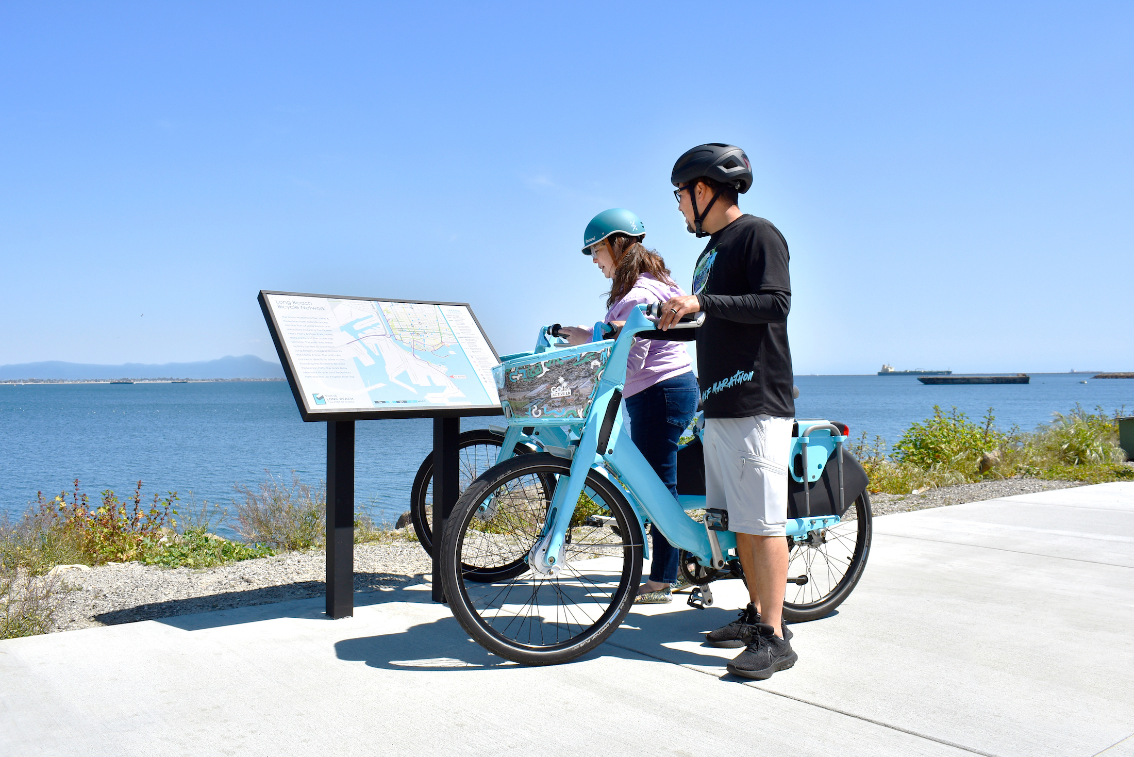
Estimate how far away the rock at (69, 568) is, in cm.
541.0
